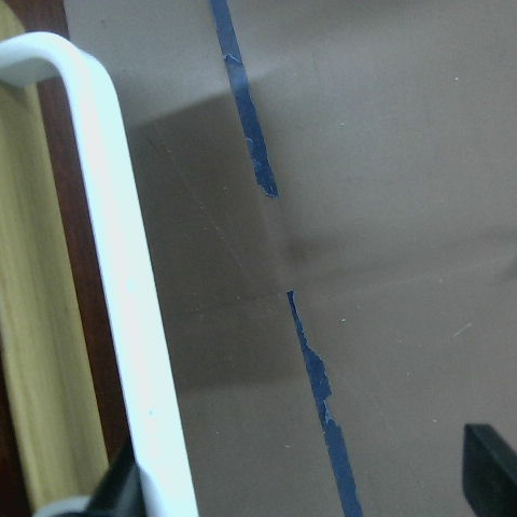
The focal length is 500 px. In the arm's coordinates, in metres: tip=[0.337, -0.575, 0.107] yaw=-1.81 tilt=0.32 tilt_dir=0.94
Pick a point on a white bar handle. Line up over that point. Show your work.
White bar handle: pixel (23, 59)
Going straight down, the gripper lands at: (354, 373)
Gap right in the picture ~ -0.074 m
Gap up in the picture ~ 0.119 m
Picture right, in the arm's axes = (cos(yaw), sin(yaw)) = (cos(-1.81), sin(-1.81)) = (-0.237, -0.972)
Picture up, in the arm's axes = (-sin(yaw), cos(yaw)) = (0.972, -0.237)
Move = gap right * picture right + gap up * picture up = -0.074 * (-0.237, -0.972) + 0.119 * (0.972, -0.237) = (0.133, 0.044) m
New position = tip + move = (0.337, -0.575) + (0.133, 0.044) = (0.470, -0.531) m
Distance to move = sqrt(0.133**2 + 0.044**2) = 0.140 m
Lined up already (within 0.02 m)? 0.140 >= 0.02, so no
